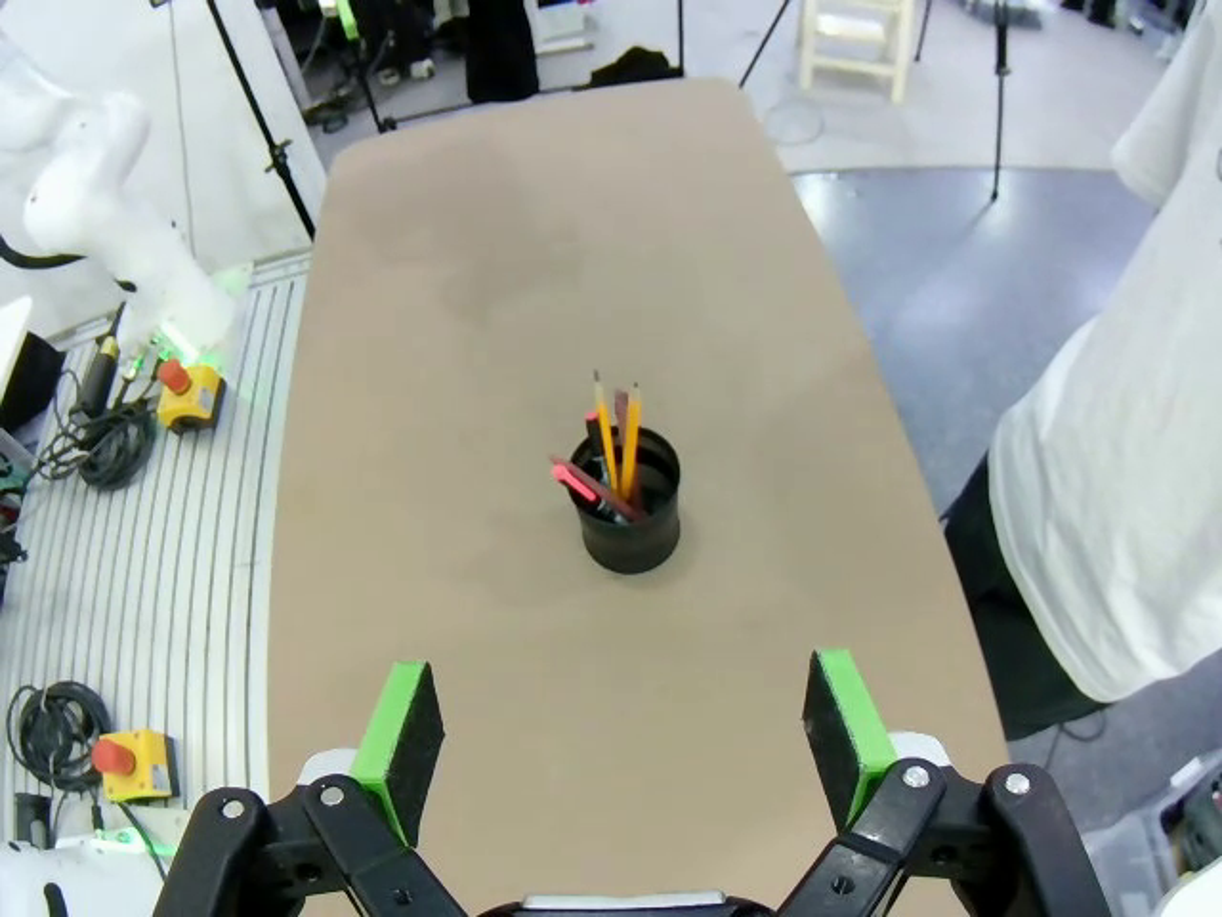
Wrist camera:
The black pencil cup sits five hundred eighteen millimetres from the camera.
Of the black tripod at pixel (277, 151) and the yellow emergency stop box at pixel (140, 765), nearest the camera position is the yellow emergency stop box.
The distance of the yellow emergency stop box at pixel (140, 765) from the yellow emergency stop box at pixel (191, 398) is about four hundred eighty millimetres.
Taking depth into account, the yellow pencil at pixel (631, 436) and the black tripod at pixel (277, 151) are one thousand twenty-five millimetres apart.
